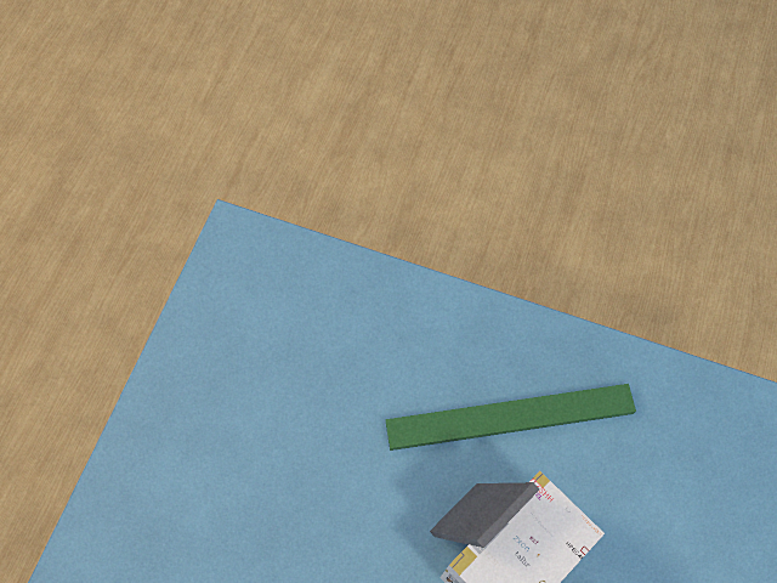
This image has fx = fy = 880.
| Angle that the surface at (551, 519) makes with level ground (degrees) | 0 deg |
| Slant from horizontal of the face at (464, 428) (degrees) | 0 deg |
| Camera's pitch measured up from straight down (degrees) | 23 deg |
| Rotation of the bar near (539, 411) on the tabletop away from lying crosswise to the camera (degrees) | 9 deg |
